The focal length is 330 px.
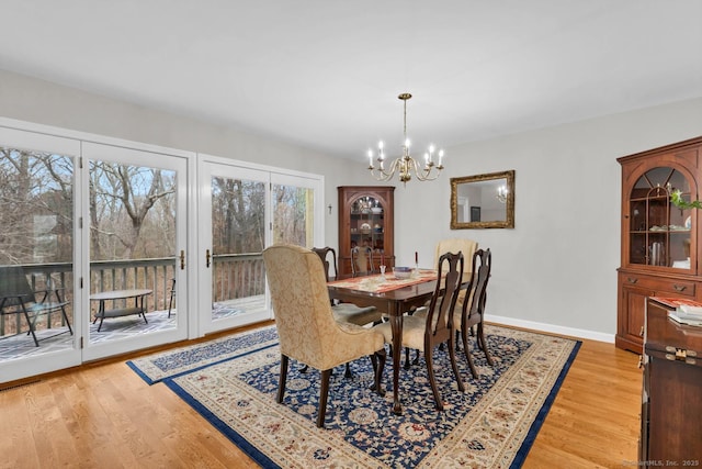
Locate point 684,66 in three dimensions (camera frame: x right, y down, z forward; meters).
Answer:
(2.57, -1.29, 2.54)

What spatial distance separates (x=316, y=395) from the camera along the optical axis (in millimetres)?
2432

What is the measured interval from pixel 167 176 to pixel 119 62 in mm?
1292

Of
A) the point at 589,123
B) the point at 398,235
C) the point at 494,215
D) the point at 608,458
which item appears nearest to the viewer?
the point at 608,458

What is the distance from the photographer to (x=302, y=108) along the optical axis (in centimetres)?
341

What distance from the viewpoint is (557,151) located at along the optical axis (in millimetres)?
3924

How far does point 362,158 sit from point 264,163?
5.95 ft

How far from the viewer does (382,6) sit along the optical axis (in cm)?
186

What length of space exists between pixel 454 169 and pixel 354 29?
310 centimetres

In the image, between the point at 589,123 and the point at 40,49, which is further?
the point at 589,123

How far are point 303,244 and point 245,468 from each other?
349cm

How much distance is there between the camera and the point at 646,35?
214 centimetres

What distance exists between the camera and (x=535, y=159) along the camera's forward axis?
13.4ft

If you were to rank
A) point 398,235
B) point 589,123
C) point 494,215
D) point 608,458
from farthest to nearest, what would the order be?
point 398,235 → point 494,215 → point 589,123 → point 608,458

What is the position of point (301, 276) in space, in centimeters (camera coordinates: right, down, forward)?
(-30, 25, 196)

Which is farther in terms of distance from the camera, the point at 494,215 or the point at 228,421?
the point at 494,215

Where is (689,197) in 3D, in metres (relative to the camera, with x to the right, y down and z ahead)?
(2.95, -0.33, 2.88)

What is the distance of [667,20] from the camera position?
1.98 m

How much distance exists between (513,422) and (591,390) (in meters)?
0.89

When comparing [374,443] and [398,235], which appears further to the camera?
[398,235]

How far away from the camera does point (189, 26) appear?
2.06 m

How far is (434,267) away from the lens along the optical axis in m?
4.68

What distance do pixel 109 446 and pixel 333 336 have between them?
1403mm
